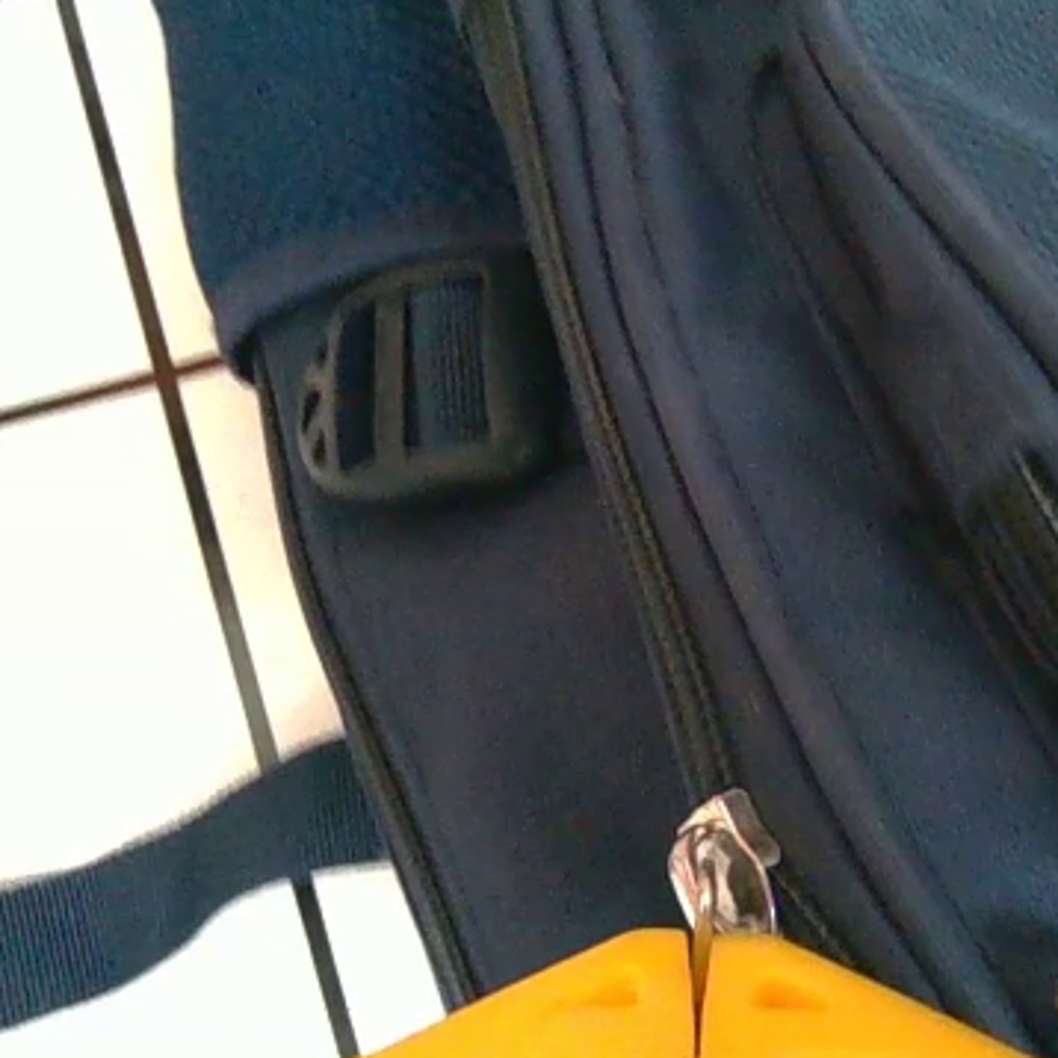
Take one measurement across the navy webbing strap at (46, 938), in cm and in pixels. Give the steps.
Physical span ≈ 2.3 cm
Edge pixels: (26, 885), (73, 1006)
Apparent span = √((73 − 26)² + (1006 − 885)²) = 130 px
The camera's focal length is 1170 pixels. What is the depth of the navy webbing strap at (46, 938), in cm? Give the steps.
Distance from the camera = focal length × physical span / apparent span = 1170 × 2.3 / 130 = 20.7 cm
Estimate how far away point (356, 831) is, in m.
0.213
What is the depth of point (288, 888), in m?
0.214
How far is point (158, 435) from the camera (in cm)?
23.4
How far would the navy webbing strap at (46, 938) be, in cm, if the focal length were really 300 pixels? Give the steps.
Distance from the camera = focal length × physical span / apparent span = 300 × 2.3 / 130 = 5.3 cm
